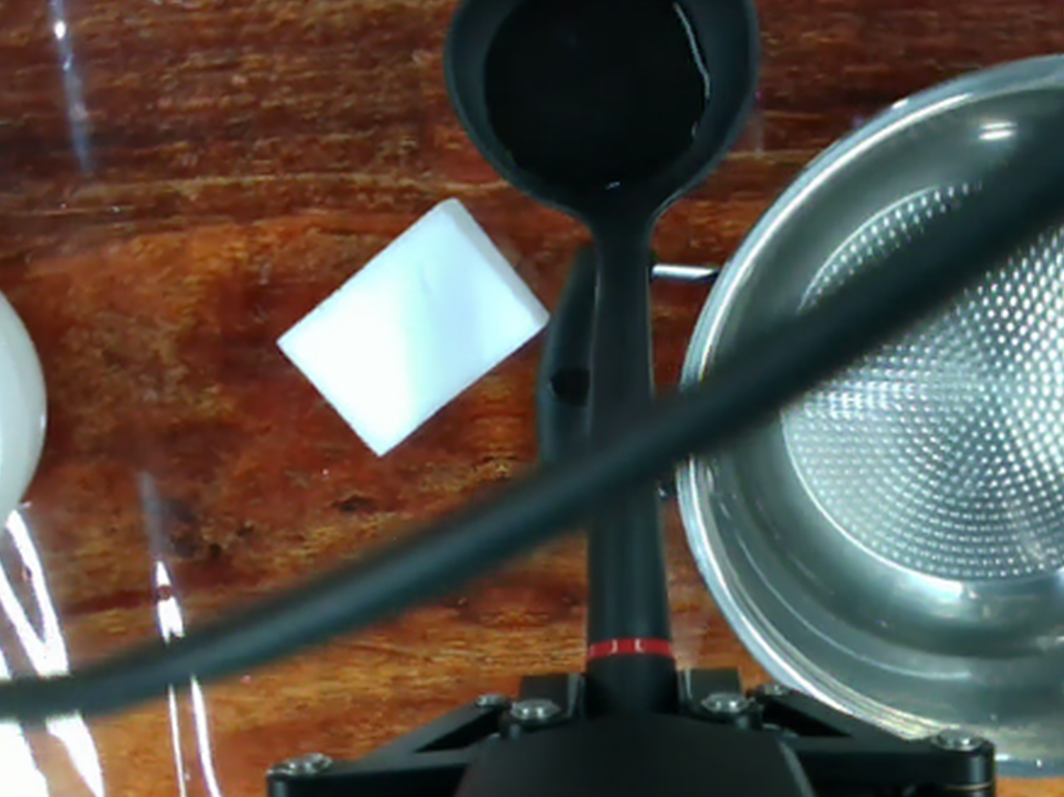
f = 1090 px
[request] How wide does the white rectangular block measure?
[reply] 2.7 inches
[request] please estimate depth for the steel bowl
[reply] 20.4 inches
[request] What is the depth value of the white rectangular block?
[reply] 19.2 inches
